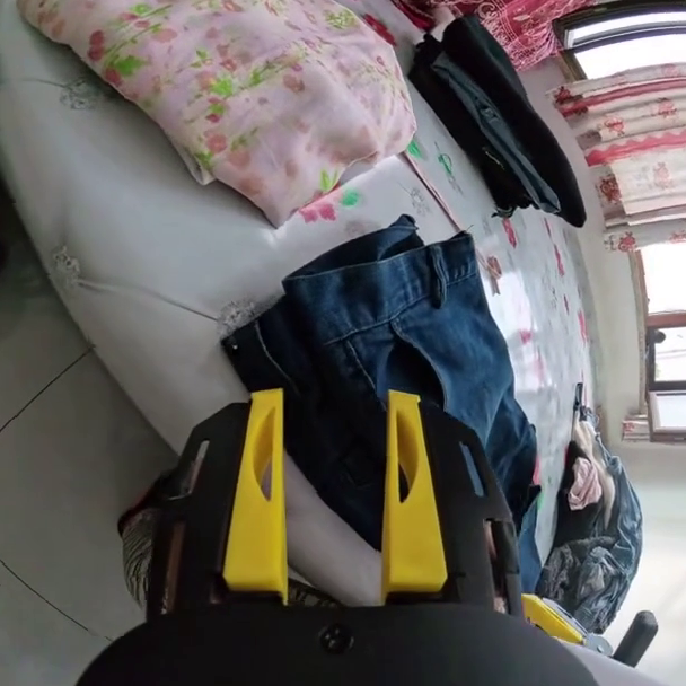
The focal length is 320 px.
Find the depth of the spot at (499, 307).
0.631m or so.
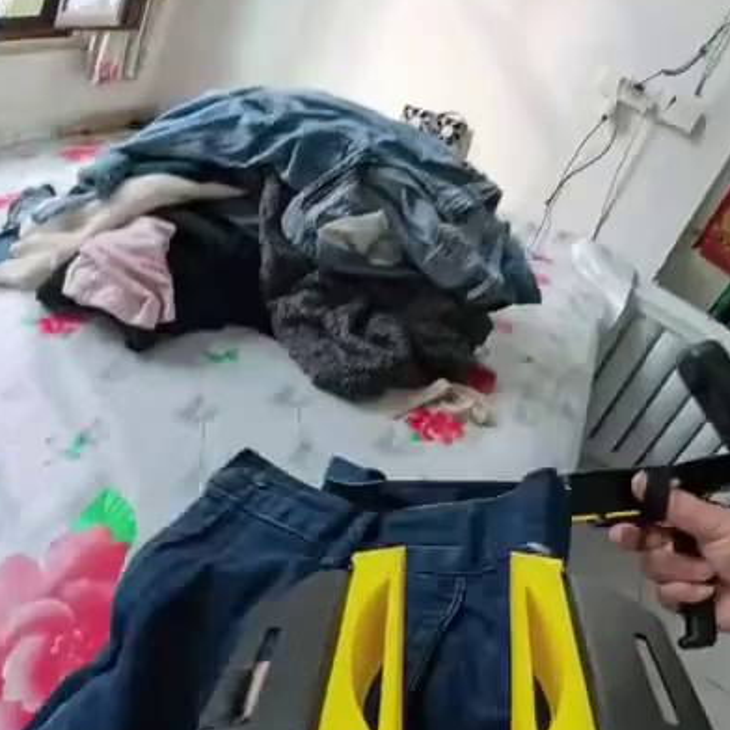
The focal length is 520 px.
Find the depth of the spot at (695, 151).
1.813m or so.
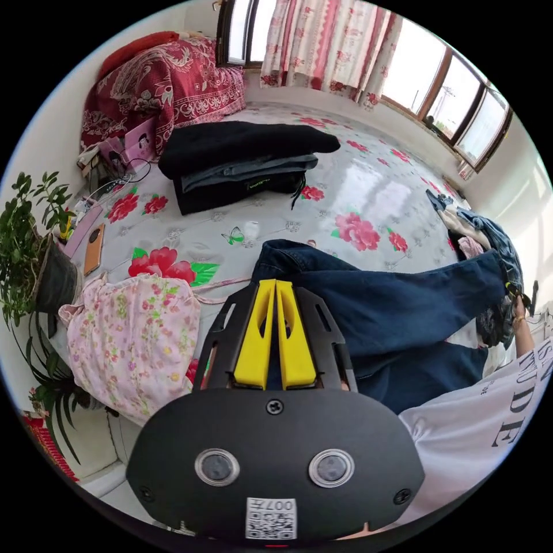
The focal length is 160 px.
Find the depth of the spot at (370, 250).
0.503m or so.
